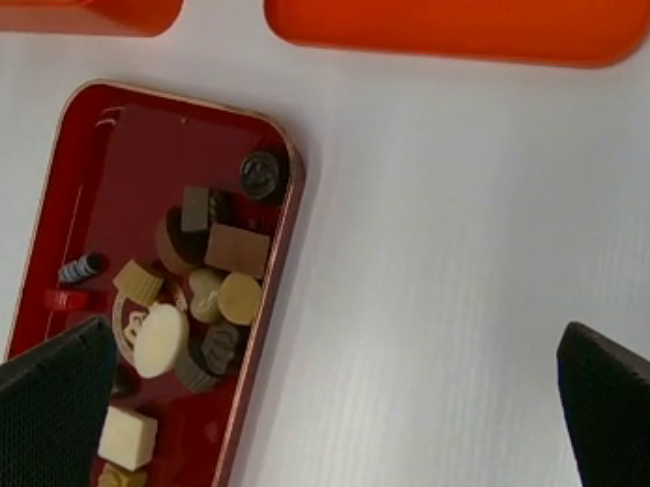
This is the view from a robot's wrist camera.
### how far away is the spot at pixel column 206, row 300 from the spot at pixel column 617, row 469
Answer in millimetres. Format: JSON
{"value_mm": 272}

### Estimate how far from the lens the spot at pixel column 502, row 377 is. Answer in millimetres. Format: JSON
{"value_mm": 302}

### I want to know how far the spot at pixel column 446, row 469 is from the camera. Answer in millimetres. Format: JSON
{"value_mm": 312}

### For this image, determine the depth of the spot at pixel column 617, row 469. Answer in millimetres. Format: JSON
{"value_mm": 116}

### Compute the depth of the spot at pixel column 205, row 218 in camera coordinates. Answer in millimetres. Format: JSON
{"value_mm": 363}

